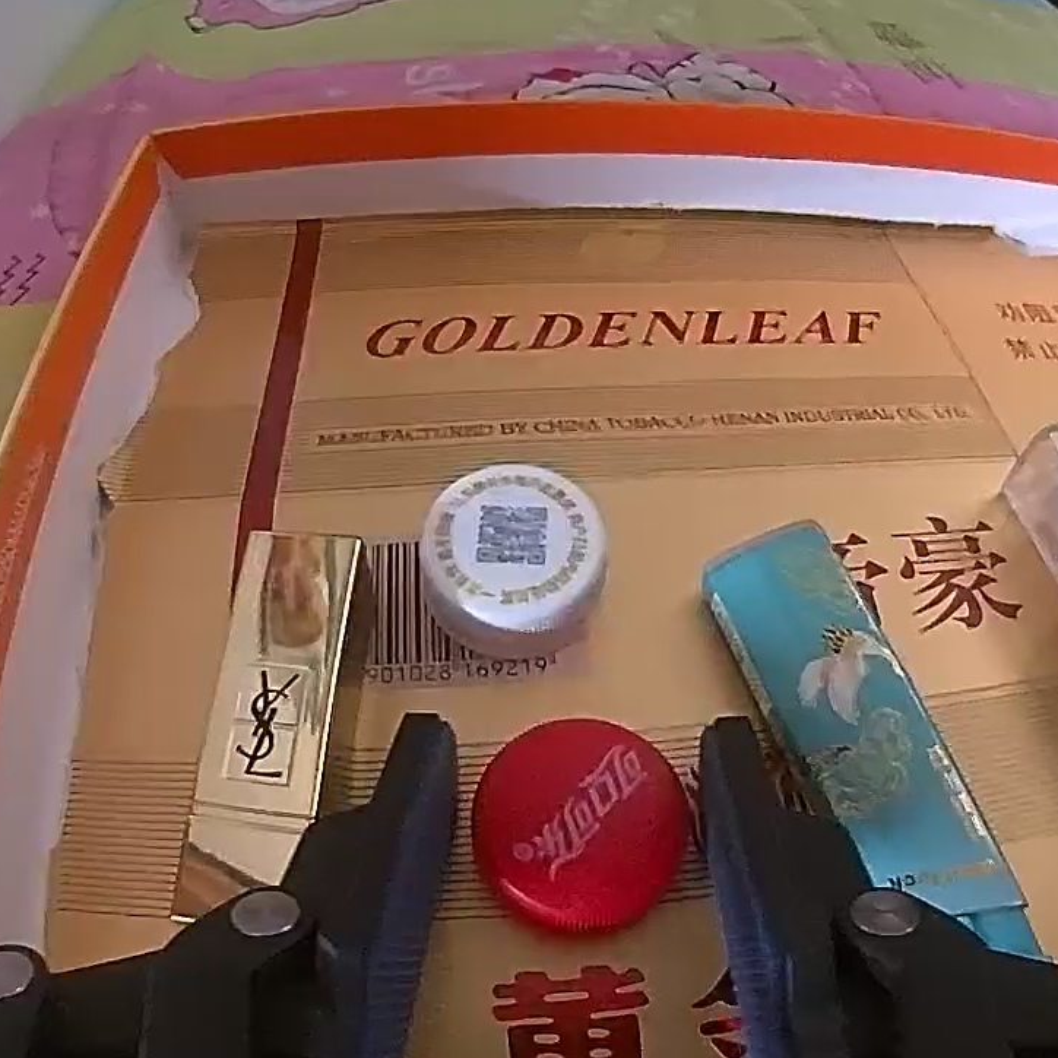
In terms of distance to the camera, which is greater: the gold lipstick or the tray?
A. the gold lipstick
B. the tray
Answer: B.
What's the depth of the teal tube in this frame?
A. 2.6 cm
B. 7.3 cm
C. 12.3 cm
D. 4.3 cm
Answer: C.
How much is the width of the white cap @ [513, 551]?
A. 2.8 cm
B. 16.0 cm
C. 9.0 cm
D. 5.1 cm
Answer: A.
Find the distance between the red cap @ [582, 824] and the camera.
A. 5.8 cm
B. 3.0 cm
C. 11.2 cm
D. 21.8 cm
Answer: C.
